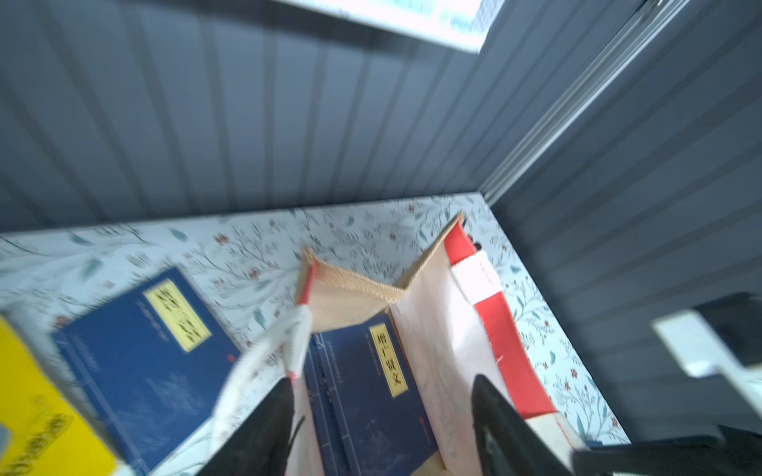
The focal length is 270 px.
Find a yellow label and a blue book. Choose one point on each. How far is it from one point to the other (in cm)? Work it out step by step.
Yellow label: pixel (170, 304), depth ≈ 34.8 cm
Blue book: pixel (149, 352), depth ≈ 31.7 cm
Difference across the image ≈ 4.6 cm
Depth difference = 34.8 - 31.7 = 3.1 cm
Straight-line distance = √(difference across the image² + depth difference²) = √(4.6² + 3.1²) = 5.5 cm
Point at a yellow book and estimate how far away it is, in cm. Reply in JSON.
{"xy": [64, 438], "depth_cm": 25.6}
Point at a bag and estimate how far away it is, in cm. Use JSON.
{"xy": [445, 303], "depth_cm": 26.8}
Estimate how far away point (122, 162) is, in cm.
33.2
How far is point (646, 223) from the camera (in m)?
0.45
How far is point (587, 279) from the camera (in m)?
0.53
